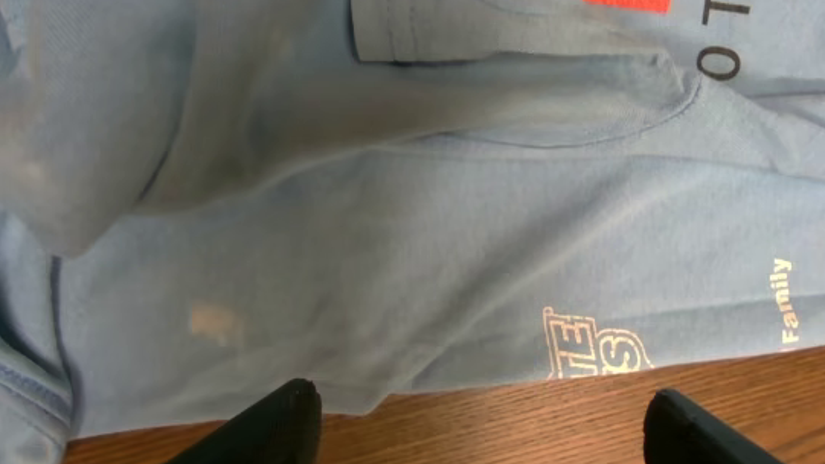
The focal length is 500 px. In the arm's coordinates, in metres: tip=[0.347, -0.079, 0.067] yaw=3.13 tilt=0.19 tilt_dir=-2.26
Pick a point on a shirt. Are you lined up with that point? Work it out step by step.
Shirt: at (453, 231)
Going straight down, the gripper lands at: (457, 263)
Gap right in the picture ≈ -0.001 m
Gap up in the picture ≈ 0.011 m
Picture right, in the arm's axes = (cos(yaw), sin(yaw)) = (cos(3.13), sin(3.13)) = (-1.000, 0.012)
Picture up, in the arm's axes = (-sin(yaw), cos(yaw)) = (-0.012, -1.000)
Move = gap right × picture right + gap up × picture up = -0.001 × (-1.000, 0.012) + 0.011 × (-0.012, -1.000) = (0.001, -0.011) m
Goal = tip + move = (0.347, -0.079) + (0.001, -0.011) = (0.348, -0.090) m
Length of the move = √(0.001² + (-0.011)²) = 0.011 m
Lined up (within 0.02 m)? 0.011 < 0.02, so yes
